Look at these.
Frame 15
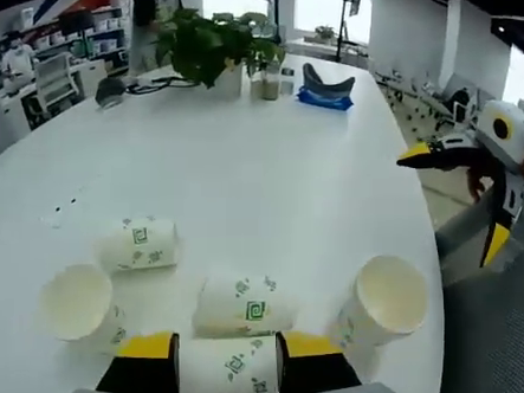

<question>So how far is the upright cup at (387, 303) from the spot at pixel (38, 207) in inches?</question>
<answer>20.9</answer>
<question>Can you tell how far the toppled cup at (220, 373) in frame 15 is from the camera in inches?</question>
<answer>5.4</answer>
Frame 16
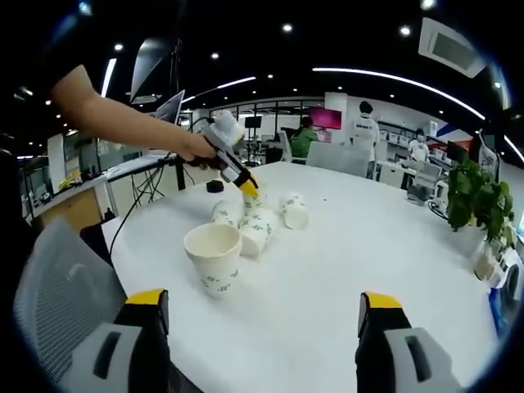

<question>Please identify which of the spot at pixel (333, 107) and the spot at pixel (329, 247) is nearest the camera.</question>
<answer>spot at pixel (329, 247)</answer>
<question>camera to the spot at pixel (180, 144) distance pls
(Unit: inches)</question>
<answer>12.3</answer>
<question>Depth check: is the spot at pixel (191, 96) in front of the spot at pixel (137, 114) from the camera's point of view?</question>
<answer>no</answer>
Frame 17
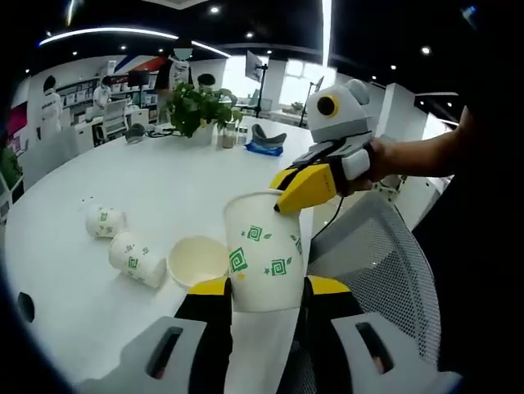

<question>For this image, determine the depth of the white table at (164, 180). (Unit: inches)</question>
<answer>18.1</answer>
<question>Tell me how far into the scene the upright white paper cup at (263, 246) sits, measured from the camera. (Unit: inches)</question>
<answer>4.1</answer>
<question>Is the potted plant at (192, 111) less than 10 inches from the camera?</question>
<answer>no</answer>
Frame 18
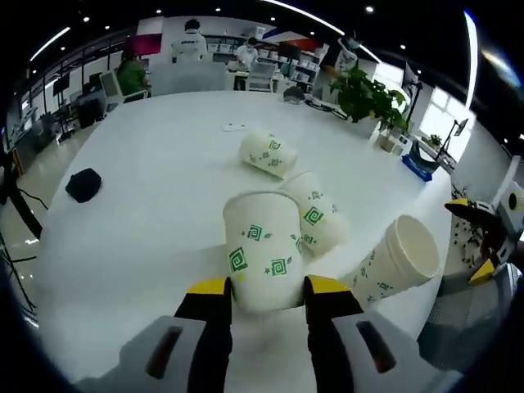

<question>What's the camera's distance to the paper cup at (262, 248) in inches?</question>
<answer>4.0</answer>
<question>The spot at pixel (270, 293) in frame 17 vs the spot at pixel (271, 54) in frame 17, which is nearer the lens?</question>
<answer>spot at pixel (270, 293) in frame 17</answer>
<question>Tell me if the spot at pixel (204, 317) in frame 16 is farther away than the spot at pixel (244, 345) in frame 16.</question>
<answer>yes</answer>
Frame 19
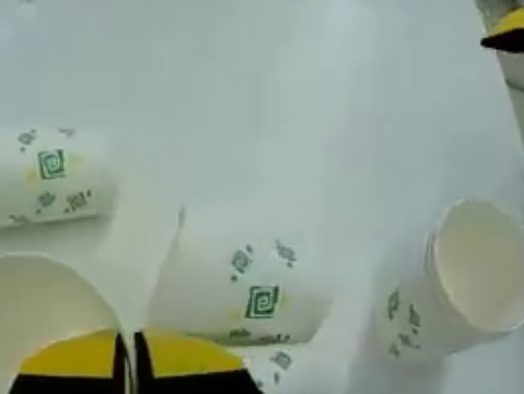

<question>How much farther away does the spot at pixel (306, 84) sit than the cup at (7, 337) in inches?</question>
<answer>10.5</answer>
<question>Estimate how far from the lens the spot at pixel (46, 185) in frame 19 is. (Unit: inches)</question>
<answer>8.4</answer>
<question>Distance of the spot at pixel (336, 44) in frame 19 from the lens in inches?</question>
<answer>17.0</answer>
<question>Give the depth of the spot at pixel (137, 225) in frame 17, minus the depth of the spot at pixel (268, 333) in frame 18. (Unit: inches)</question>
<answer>6.7</answer>
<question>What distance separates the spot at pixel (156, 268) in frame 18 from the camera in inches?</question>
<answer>5.9</answer>
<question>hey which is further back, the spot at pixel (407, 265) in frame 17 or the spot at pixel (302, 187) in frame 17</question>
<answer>spot at pixel (407, 265) in frame 17</answer>
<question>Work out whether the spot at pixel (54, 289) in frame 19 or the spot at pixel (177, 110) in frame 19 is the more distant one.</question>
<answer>spot at pixel (177, 110) in frame 19</answer>
